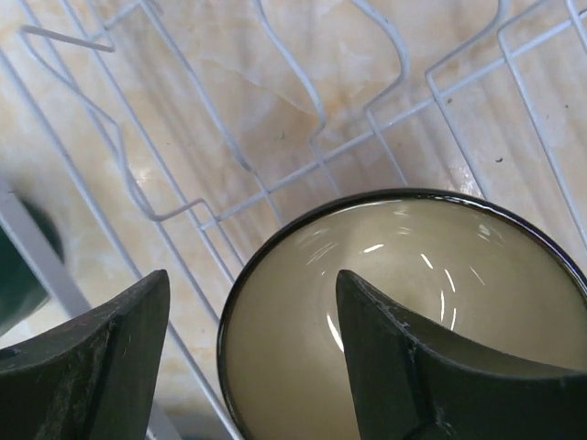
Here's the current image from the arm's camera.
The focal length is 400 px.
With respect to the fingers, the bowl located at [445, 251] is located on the right.
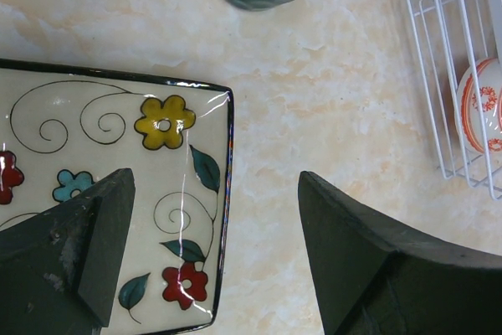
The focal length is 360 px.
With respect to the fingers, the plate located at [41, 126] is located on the left.
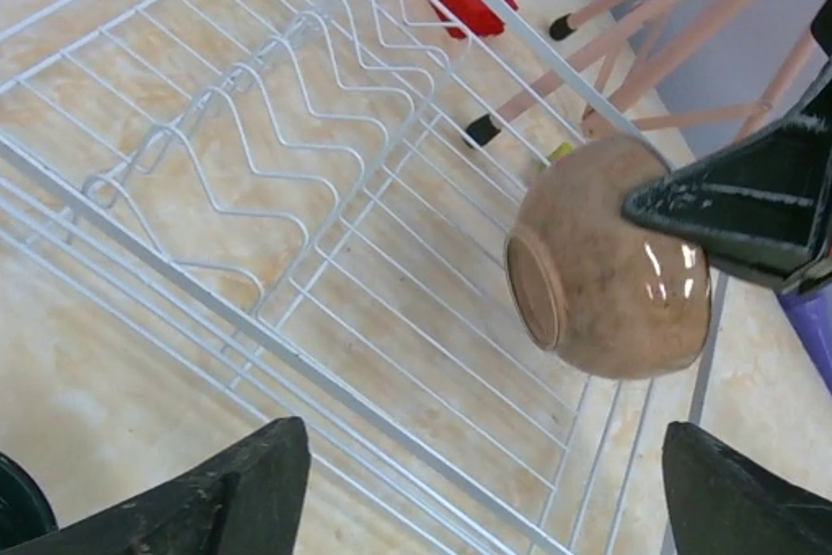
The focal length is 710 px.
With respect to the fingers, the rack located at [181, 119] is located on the left.
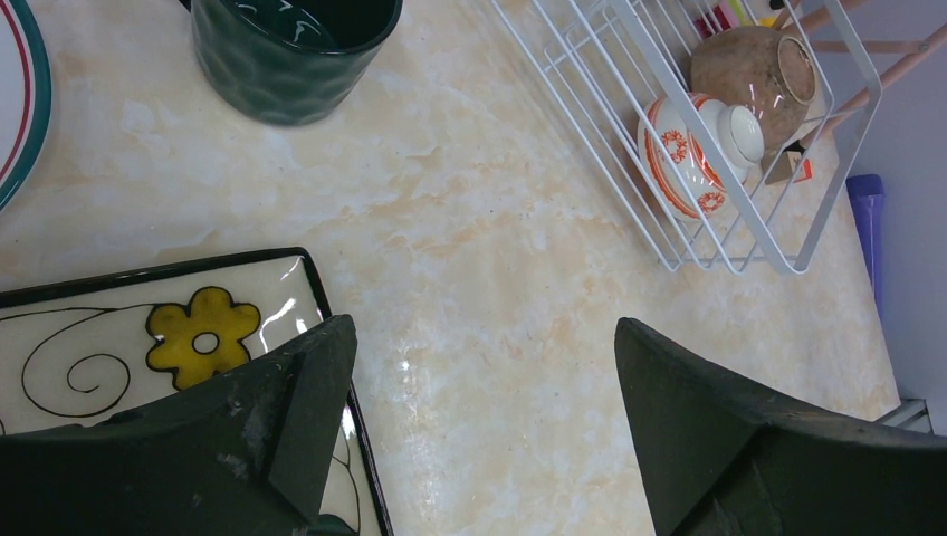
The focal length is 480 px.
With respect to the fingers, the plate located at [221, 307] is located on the left.
